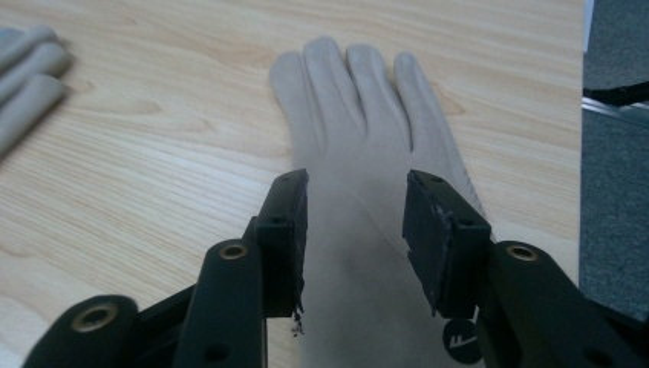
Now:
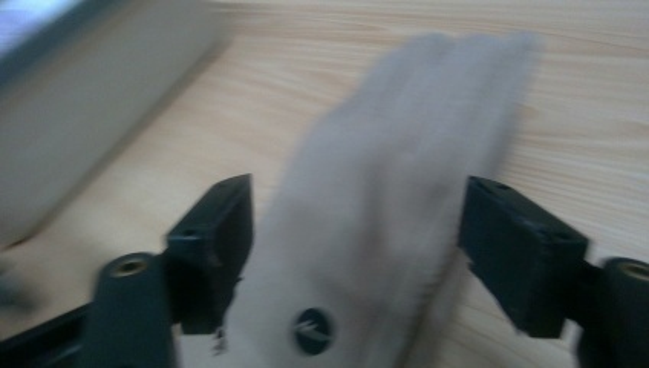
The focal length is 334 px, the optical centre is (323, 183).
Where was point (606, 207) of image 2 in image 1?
[84, 168]
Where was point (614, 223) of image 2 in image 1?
[80, 180]
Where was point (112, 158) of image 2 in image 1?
out of view
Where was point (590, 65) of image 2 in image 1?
[159, 52]
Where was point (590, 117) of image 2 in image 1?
[127, 95]
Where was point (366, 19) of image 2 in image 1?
out of view
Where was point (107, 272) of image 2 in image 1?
on the gripper
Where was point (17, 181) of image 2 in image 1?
out of view
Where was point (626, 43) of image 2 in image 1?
[194, 37]
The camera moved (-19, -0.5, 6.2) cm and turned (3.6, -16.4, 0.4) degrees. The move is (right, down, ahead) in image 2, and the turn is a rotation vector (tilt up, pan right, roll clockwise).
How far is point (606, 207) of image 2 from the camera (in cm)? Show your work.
Same point in image 1: (84, 168)
Lens distortion: small
Corrected for the turn = (84, 168) rotated by (-3.6, 16.4, -0.4) degrees = (207, 191)
Parallax in x = 207 - 606 = -399 px
Pixels from centre = 207 - 323 = -116 px
Depth = (focal length * move right - pixels from centre * move ahead) / parallax = (334 * (-19) - (-116) * 6.2) / (-399) = (-6346 - (-719.2)) / (-399) = -5626.8 / (-399) = 14.1 cm
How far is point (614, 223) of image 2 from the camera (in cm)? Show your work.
Same point in image 1: (80, 180)
Lens distortion: small
Corrected for the turn = (80, 180) rotated by (-3.6, 16.4, -0.4) degrees = (204, 201)
Parallax in x = 204 - 614 = -410 px
Pixels from centre = 204 - 323 = -119 px
Depth = (focal length * move right - pixels from centre * move ahead) / parallax = (334 * (-19) - (-119) * 6.2) / (-410) = (-6346 - (-737.8)) / (-410) = -5608.2 / (-410) = 13.7 cm
